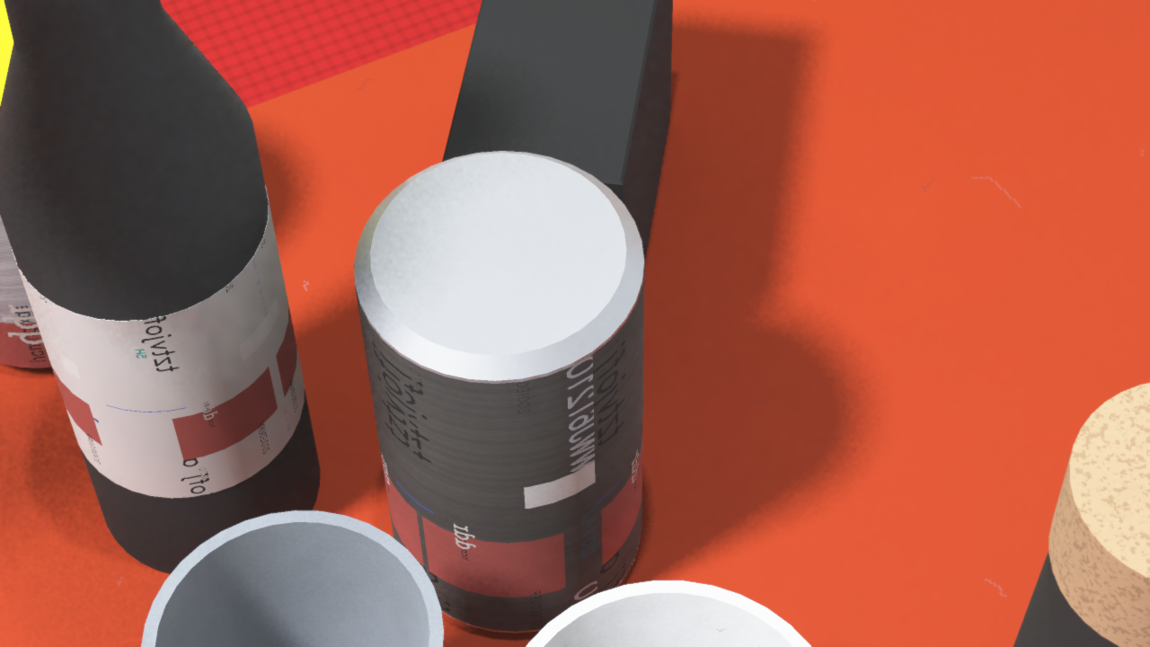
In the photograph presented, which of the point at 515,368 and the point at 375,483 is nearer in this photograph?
the point at 515,368

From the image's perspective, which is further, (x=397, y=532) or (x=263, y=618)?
(x=397, y=532)

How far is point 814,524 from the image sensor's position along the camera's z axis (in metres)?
0.63

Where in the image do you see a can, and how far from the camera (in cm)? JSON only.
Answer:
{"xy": [508, 382], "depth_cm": 51.3}

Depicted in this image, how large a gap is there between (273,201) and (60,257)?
0.613ft

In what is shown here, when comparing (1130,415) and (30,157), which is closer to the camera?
(1130,415)

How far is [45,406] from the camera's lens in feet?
2.14

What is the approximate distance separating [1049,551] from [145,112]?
26.1 cm

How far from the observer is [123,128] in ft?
1.61

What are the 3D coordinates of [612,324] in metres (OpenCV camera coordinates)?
(0.008, 0.000, 0.519)

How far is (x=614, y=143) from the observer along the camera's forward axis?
589 millimetres

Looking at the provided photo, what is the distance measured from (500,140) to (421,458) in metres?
0.09

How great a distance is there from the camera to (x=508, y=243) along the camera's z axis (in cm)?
53.0

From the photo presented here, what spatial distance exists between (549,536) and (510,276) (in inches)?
3.03

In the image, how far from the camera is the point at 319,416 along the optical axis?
0.65 m

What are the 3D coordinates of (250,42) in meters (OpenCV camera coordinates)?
(-0.279, -0.241, 2.006)

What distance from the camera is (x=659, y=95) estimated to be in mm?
660

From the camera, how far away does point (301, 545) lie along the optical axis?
52.9cm
